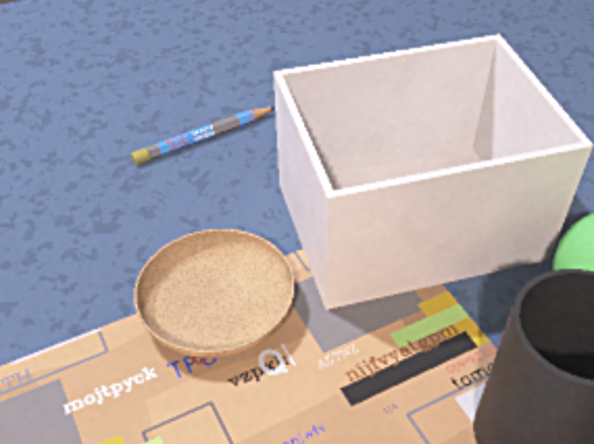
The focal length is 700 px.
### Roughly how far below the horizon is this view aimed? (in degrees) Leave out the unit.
45

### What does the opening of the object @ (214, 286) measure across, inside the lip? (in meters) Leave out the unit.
0.099

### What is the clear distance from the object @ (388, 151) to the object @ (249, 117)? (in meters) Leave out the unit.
0.077

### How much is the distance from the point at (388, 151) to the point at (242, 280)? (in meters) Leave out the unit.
0.159

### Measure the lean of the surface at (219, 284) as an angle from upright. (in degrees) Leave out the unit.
90

